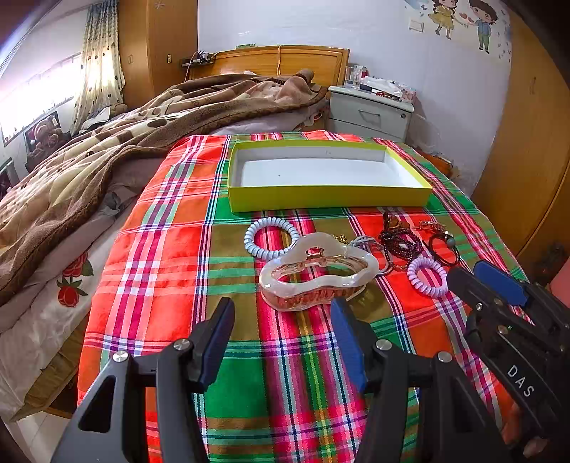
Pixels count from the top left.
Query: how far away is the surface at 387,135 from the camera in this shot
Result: Depth: 83.4 cm.
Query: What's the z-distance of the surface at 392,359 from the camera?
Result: The depth is 6.6 cm.
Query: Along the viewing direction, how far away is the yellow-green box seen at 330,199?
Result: The depth is 25.0 cm.
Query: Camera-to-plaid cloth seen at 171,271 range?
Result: Roughly 18.6 cm from the viewpoint.
